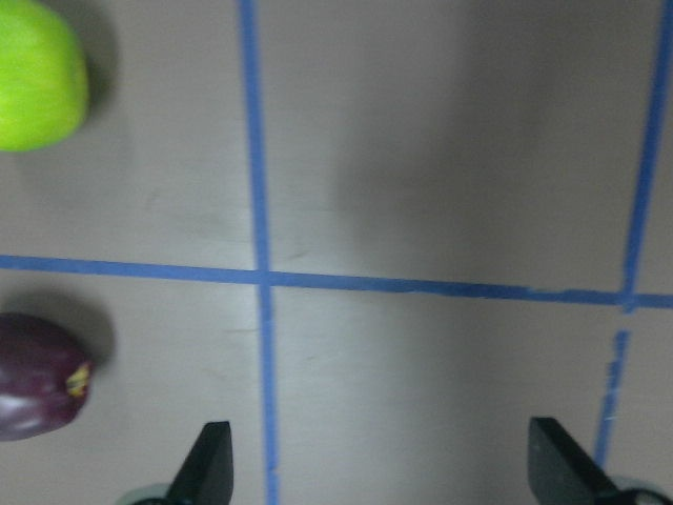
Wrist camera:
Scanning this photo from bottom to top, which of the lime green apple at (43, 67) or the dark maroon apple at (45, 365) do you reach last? the lime green apple
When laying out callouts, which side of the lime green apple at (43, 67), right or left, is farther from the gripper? left
